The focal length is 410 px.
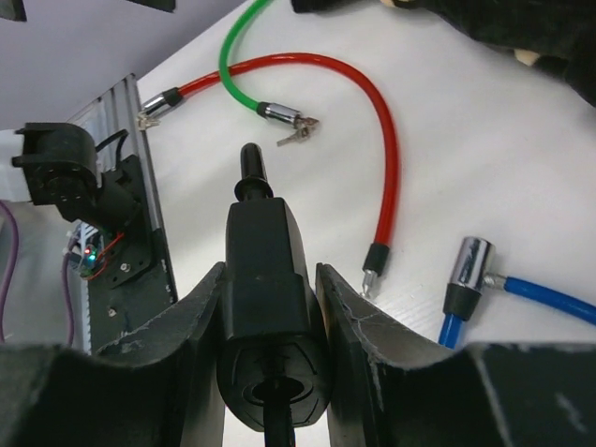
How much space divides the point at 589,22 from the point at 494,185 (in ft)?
0.426

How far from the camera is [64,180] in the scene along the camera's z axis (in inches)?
15.87

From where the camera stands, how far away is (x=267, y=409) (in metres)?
0.097

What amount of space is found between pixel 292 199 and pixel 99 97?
1.608 ft

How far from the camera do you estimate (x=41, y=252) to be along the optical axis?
575 millimetres

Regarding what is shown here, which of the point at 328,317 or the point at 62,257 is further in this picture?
the point at 62,257

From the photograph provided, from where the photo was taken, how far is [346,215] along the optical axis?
15.41 inches

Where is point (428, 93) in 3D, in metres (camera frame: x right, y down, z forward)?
(0.132, -0.132, 0.415)

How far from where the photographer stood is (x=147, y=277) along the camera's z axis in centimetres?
45.9

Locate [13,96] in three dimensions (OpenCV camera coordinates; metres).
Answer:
(-0.478, -0.215, 0.657)

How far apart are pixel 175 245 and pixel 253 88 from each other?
232mm

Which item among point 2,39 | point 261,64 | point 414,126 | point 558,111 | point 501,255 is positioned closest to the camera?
point 501,255

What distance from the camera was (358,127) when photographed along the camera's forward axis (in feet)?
1.420

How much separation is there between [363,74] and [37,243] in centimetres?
52.4

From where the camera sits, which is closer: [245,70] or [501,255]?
[501,255]

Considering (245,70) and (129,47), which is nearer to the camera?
(245,70)

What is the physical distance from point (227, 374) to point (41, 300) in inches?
21.48

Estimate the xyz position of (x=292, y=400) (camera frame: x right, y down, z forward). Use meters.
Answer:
(-0.001, 0.044, 0.101)

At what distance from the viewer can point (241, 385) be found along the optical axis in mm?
97

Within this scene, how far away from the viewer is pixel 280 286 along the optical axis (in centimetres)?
9.8

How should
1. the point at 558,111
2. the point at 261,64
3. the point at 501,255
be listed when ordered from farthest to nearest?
the point at 261,64 → the point at 558,111 → the point at 501,255

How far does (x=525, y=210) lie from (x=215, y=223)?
304mm

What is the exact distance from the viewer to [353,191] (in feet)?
1.311
